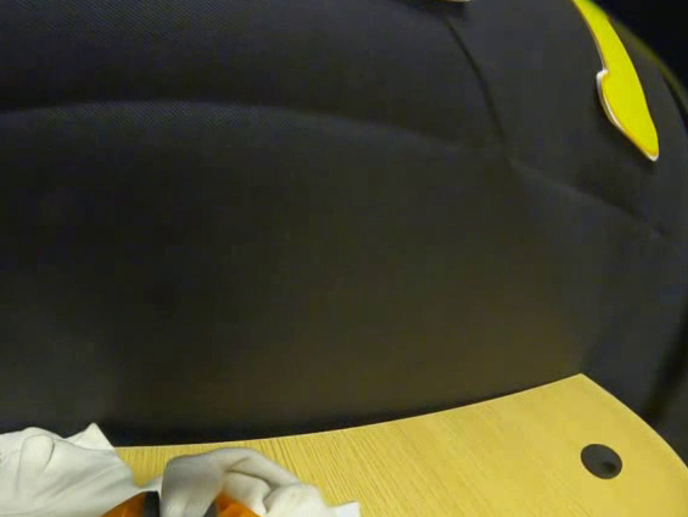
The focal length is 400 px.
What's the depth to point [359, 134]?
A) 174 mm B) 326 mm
A)

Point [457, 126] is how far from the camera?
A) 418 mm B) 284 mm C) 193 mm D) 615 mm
C)

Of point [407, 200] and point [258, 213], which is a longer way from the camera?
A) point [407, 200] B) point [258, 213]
A)

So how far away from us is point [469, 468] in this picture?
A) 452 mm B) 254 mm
B)

